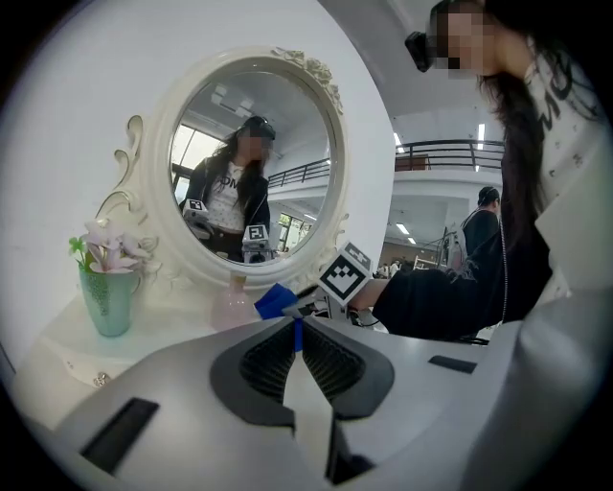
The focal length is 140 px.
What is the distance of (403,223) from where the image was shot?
3.814 metres

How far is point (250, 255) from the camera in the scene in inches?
13.10

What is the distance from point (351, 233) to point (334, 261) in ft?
1.263

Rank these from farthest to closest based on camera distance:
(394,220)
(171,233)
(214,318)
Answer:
(394,220) → (214,318) → (171,233)

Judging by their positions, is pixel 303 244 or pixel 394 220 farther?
pixel 394 220

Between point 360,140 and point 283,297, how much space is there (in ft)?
2.149

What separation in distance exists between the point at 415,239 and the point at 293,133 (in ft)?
18.017

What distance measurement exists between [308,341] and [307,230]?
0.382m

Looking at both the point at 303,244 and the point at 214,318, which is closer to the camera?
the point at 214,318

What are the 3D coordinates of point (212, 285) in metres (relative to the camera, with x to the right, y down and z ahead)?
(-0.185, 0.080, 0.255)

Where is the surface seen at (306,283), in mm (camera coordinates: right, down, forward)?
(6, 122, 449)

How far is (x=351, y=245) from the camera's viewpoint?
248 millimetres

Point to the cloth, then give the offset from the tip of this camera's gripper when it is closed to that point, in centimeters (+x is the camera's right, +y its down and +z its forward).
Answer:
[273,299], offset (-7.3, 6.0, 17.5)

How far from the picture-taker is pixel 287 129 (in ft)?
1.115

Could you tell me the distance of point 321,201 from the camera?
47.8 centimetres

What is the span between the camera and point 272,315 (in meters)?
0.283

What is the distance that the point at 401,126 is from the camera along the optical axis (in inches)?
122.29

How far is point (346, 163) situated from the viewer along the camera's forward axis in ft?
1.483
